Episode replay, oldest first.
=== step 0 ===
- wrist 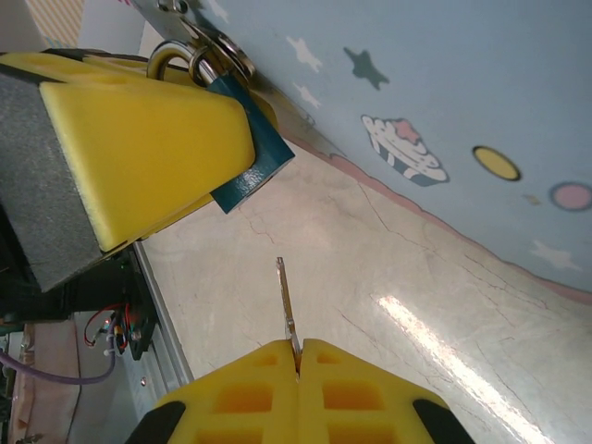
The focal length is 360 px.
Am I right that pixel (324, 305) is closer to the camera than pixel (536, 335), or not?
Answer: No.
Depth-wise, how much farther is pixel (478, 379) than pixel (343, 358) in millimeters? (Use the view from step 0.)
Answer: 48 millimeters.
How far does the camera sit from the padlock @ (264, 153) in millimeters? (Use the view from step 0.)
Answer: 81 millimeters.
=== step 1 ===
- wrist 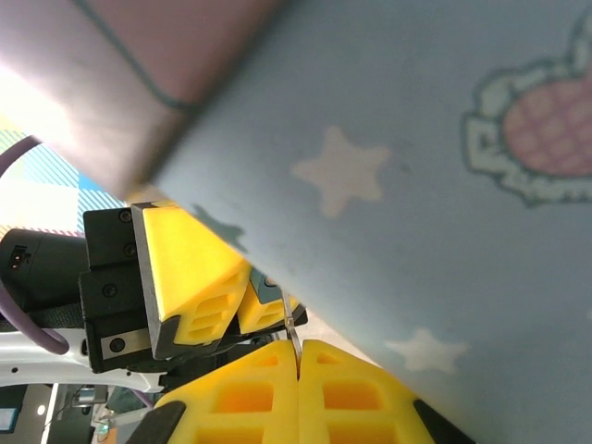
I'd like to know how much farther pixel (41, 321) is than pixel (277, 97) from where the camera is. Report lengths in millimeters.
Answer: 157 millimeters.
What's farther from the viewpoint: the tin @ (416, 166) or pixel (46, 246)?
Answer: Pixel (46, 246).
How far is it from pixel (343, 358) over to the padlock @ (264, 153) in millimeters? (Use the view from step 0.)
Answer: 48 millimeters.
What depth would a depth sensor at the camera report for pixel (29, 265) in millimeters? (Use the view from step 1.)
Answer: 198 millimeters.
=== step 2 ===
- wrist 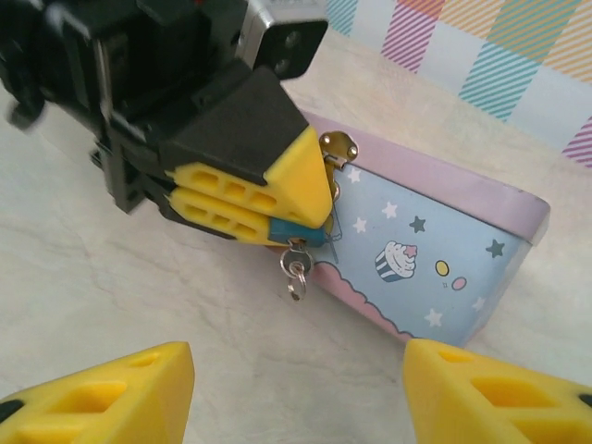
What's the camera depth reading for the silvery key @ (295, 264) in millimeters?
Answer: 154 millimeters.
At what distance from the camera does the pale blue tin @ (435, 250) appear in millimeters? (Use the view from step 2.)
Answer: 147 millimeters.
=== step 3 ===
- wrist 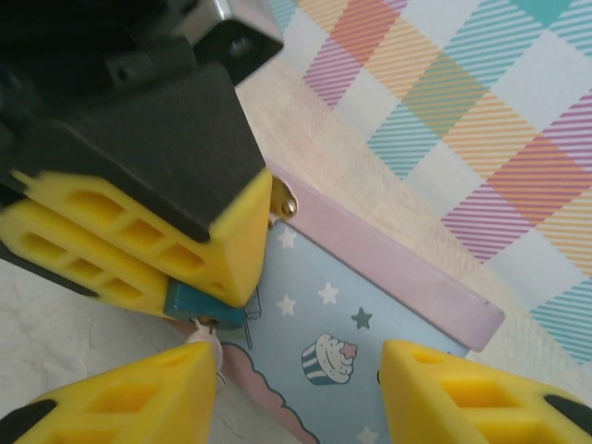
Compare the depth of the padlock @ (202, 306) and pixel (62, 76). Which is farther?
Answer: The padlock @ (202, 306).
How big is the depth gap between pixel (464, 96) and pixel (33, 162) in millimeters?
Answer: 434 millimeters.
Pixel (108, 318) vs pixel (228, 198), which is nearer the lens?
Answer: Pixel (228, 198).
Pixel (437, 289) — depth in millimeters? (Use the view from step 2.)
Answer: 148 millimeters.
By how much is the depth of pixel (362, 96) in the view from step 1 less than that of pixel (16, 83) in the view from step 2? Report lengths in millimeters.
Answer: 100 millimeters.
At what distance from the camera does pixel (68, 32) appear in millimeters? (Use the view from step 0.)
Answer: 555 millimeters.
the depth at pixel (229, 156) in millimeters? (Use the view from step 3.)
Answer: 94 millimeters.
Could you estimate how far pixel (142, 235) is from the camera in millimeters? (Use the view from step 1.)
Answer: 112 millimeters.
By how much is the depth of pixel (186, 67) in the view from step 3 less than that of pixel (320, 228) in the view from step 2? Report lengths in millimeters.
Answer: 60 millimeters.
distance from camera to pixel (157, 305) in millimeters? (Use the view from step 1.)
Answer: 103 millimeters.
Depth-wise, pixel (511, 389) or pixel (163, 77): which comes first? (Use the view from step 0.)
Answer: Pixel (163, 77).
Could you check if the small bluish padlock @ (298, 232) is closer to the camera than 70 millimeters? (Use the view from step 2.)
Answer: No.
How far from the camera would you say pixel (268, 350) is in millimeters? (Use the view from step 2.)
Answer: 239 millimeters.
